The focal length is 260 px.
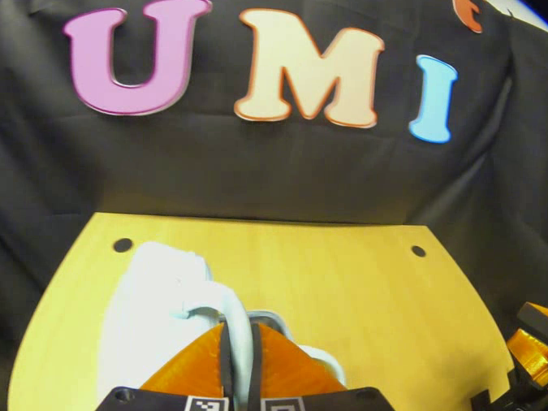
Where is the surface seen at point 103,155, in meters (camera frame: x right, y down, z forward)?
(-0.419, -0.150, 0.536)

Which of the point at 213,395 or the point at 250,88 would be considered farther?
the point at 250,88

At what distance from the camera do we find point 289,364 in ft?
0.298

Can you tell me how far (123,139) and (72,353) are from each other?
54.3 centimetres

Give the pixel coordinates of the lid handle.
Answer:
(234, 321)

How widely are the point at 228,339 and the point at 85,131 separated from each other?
627mm

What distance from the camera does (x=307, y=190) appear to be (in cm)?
70.0

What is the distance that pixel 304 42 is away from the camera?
17.31 inches

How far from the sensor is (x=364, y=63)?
0.482m

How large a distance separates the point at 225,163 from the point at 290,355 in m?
0.563

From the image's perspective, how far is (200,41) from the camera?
403 mm

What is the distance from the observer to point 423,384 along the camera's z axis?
1.164 feet

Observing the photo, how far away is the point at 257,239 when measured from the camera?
0.707 m

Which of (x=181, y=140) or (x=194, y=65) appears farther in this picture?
(x=181, y=140)

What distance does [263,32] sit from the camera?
41.0 cm

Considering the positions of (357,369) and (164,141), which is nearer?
(357,369)

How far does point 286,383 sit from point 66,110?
0.683m

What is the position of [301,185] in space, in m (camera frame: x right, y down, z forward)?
(0.074, -0.060, 0.687)
